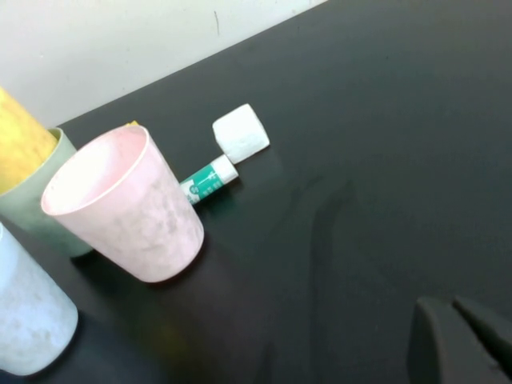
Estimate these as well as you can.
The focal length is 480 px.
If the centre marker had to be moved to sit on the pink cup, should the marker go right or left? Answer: left
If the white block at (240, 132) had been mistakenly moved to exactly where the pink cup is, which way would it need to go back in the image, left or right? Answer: right
